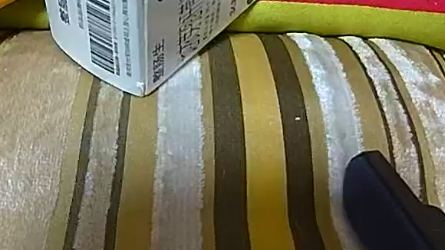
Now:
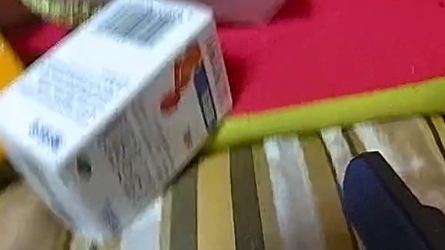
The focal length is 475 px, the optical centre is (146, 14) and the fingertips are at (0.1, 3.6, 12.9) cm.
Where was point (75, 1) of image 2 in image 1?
out of view
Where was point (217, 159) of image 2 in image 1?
[247, 38]
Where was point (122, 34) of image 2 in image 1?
out of view
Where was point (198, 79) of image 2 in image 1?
out of view
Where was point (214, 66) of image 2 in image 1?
out of view
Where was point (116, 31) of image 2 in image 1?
out of view
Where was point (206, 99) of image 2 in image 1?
out of view
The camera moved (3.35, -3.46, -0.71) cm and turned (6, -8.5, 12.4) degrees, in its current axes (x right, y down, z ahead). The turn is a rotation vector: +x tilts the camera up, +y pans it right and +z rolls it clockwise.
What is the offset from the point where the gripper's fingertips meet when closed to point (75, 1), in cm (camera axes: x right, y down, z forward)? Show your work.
Match in image 1: out of view, so can't triangulate
Depth ≈ 16.8 cm
Right of the camera = (x - centre x) * depth / focal length = (75 - 146) * 16.8 / 475 = -2.5 cm
Down from the camera = (y - centre y) * depth / focal length = (1 - 14) * 16.8 / 475 = -0.5 cm
Offset = (right, down, depth) - fingertips = (-2.5, -0.5, 16.8) - (0.1, 3.6, 12.9) = (-2.6, -4.1, 3.9) cm
Between the fingers? no
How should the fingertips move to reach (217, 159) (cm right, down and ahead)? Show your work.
Match in image 1: (247, 38)
Lens distortion: small
With the camera's turn undone = (247, 38) rotated by (-6, 8.5, -12.4) degrees = (333, 59)
Shift in x = 333 - 217 = 116 px
Pixels from centre = 333 - 146 = 187 px
Depth = (focal length * move right - pixels from centre * move ahead) / shift = (475 * 3.35 - 187 * (-0.71)) / 116 = (1591.25 - (-132.77)) / 116 = 1724.02 / 116 = 14.9 cm
Right of the camera ≈ 2.3 cm
Down from the camera ≈ 4.7 cm
Offset = (right, down, depth) - fingertips = (2.3, 4.7, 14.9) - (0.1, 3.6, 12.9) = (2.2, 1.1, 2.0) cm
Between the fingers? no
